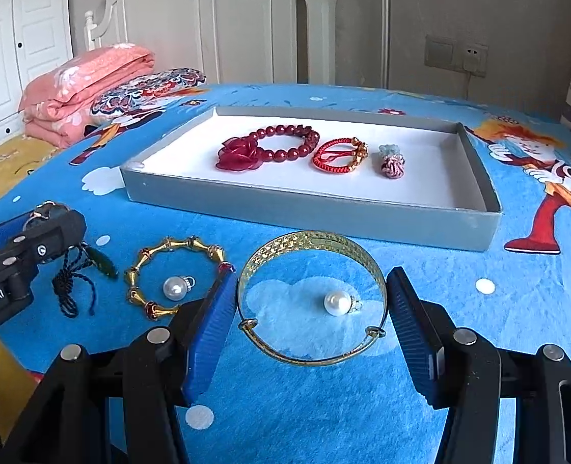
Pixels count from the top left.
As for the point at (161, 238) and the point at (287, 114), the farther away is the point at (287, 114).
Between the point at (329, 356) and the point at (450, 239), the object deeper in the scene is the point at (450, 239).
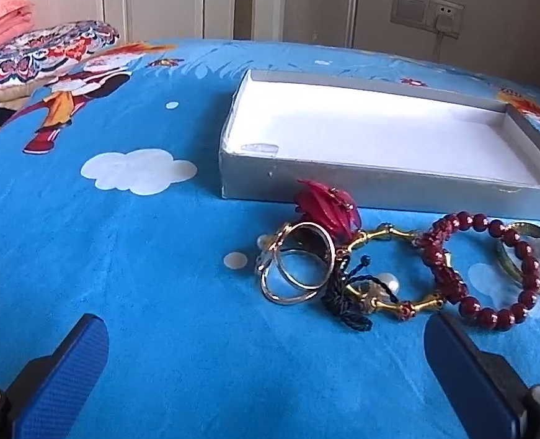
As for the point at (335, 261) and the point at (403, 138), the farther away is the point at (403, 138).
Between the point at (157, 343) and the point at (363, 176), the object deeper in the scene is the point at (363, 176).
